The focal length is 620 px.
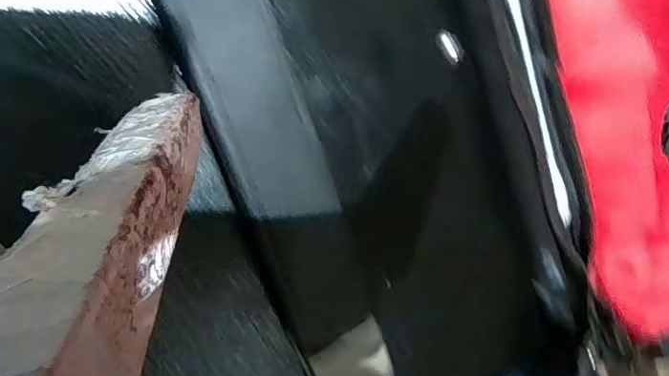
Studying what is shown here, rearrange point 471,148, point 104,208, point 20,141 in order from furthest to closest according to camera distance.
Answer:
point 471,148 → point 20,141 → point 104,208

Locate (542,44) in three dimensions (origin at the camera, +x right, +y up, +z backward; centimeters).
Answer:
(7.9, 5.4, -22.5)

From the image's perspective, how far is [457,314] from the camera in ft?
0.82

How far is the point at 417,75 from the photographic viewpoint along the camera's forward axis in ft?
0.75

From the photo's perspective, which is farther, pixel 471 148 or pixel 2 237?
pixel 471 148

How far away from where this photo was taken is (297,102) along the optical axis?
0.621 feet

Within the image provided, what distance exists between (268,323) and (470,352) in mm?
93

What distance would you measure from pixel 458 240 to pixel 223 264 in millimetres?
97

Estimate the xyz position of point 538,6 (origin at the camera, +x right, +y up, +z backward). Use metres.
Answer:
(0.076, 0.068, -0.221)

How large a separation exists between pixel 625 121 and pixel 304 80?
0.454 feet

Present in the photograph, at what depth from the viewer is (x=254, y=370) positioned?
214 mm

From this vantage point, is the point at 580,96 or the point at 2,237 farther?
the point at 580,96

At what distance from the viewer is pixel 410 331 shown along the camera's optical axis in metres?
0.24

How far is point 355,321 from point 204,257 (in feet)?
0.19

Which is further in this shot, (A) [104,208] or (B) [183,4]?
(B) [183,4]

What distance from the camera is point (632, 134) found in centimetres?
24.9

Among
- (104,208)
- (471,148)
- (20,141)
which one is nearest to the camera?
(104,208)

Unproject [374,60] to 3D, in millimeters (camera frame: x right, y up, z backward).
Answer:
(14, 46, -221)

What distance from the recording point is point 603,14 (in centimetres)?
23.3

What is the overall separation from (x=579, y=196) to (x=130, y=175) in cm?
19.8

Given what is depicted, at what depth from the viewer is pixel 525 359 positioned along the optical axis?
265 mm

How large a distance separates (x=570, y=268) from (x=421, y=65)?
107 millimetres

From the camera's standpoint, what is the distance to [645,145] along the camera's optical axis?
0.819 feet
